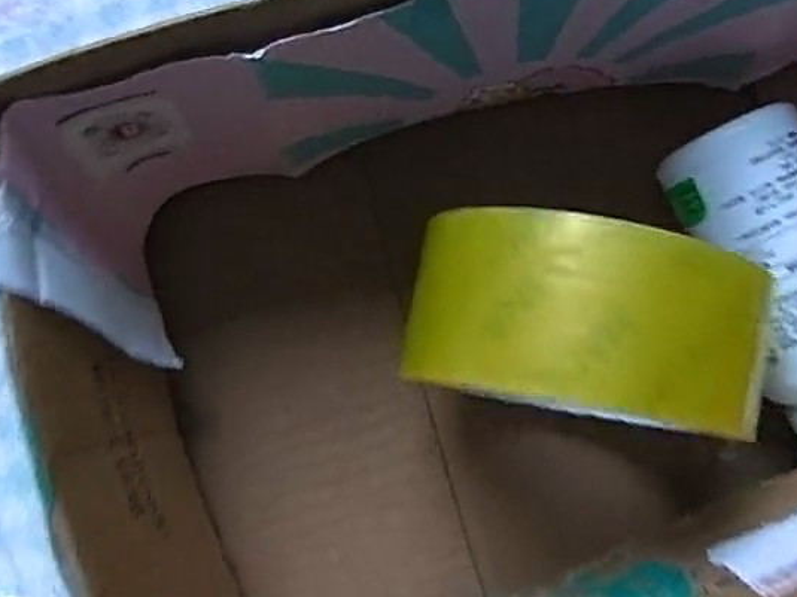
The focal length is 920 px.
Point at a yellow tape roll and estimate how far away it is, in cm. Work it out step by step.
Location: (531, 305)
Endpoints: (417, 284), (764, 345)
Span in pixels = √((764 − 417)² + (345 − 284)²) = 352 px
Physical span ≈ 8.5 cm
Depth = focal length × physical span / span in pixels = 920 × 8.5 / 352 = 22.2 cm
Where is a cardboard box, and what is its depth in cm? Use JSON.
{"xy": [340, 581], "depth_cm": 27.4}
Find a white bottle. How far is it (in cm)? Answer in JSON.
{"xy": [754, 191], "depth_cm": 25.1}
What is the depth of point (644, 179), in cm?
28.8
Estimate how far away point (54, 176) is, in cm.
20.5
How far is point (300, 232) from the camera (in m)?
0.276
